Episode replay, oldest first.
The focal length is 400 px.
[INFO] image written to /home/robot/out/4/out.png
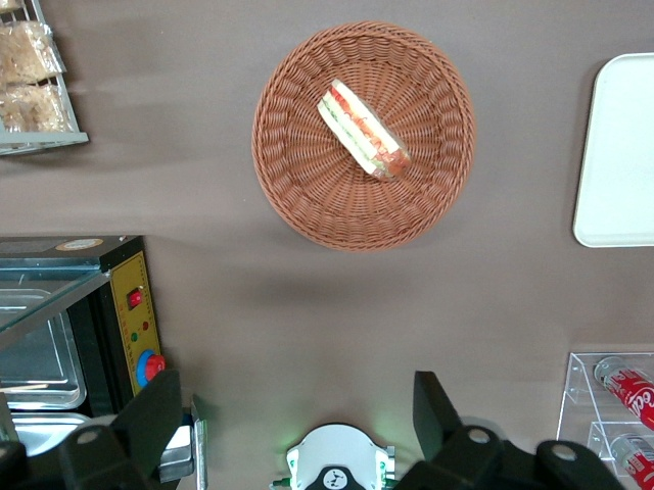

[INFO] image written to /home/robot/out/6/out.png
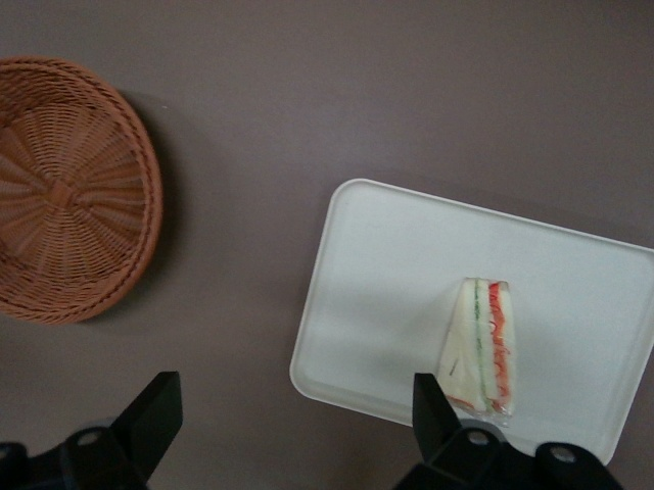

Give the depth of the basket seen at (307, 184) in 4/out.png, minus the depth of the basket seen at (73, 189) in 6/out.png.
11.2 cm

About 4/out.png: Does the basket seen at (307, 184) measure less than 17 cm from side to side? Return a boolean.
false

